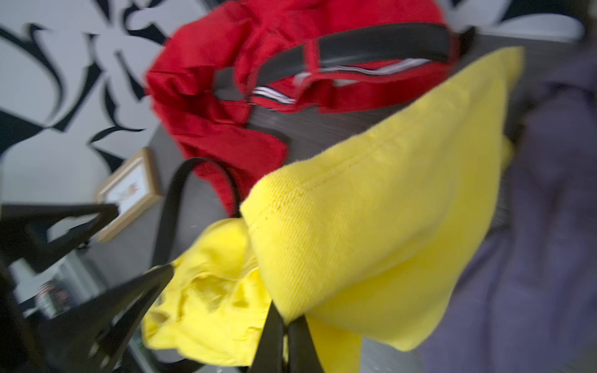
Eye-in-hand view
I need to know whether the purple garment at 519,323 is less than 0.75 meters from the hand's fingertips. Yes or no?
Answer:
Yes
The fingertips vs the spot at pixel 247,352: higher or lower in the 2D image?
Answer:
Higher
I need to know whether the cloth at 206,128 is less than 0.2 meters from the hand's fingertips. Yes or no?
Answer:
No
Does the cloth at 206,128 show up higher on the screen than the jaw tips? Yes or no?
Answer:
Yes
